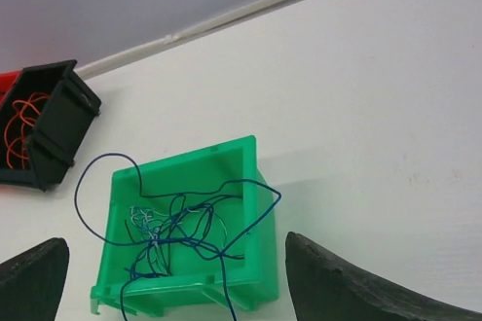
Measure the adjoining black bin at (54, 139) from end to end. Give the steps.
Real size ≈ 18.0 cm
Edges: (6, 184), (73, 73)
Size in pixels = sqrt((73 - 6)^2 + (184 - 73)^2) = 130 px
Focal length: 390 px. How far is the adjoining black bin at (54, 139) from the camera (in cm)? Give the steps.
Depth = focal length * real size / size in pixels = 390 * 18.0 / 130 = 54.0 cm
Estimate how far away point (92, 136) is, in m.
0.551
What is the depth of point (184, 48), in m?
0.551
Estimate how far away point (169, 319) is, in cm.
35.1
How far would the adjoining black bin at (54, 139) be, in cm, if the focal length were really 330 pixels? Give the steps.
Depth = focal length * real size / size in pixels = 330 * 18.0 / 130 = 45.7 cm
